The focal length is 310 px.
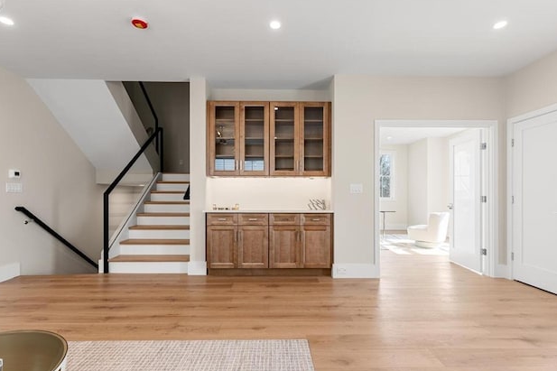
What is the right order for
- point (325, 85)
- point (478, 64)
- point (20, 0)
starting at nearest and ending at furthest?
point (20, 0) → point (478, 64) → point (325, 85)

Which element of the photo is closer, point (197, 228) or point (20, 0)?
point (20, 0)

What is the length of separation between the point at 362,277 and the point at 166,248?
2.93 metres

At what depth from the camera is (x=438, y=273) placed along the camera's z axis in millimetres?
4467

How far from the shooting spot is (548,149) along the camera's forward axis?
12.0 ft

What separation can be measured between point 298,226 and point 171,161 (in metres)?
4.44

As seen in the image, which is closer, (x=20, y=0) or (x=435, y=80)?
(x=20, y=0)

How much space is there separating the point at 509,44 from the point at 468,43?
1.53ft

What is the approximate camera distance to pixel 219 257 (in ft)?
14.1

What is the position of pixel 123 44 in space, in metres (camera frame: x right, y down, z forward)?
(-1.71, -1.55, 3.39)

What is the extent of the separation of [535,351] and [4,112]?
248 inches

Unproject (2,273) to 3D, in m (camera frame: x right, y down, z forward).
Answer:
(-3.62, 1.16, 4.05)

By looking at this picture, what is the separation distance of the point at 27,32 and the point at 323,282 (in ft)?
14.2

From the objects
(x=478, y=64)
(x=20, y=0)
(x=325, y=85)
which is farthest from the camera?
(x=325, y=85)

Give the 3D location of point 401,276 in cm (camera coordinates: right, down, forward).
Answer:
(174, 129, 433)

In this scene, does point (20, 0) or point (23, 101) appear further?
point (23, 101)

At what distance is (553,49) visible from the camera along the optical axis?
11.3 feet

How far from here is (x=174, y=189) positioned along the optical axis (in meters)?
6.11

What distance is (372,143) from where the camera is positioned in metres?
4.34

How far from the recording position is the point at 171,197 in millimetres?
5765

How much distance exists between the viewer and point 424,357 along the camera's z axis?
2.21 metres

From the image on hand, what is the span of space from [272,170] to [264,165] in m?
0.14

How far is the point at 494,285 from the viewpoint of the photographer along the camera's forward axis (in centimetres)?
390
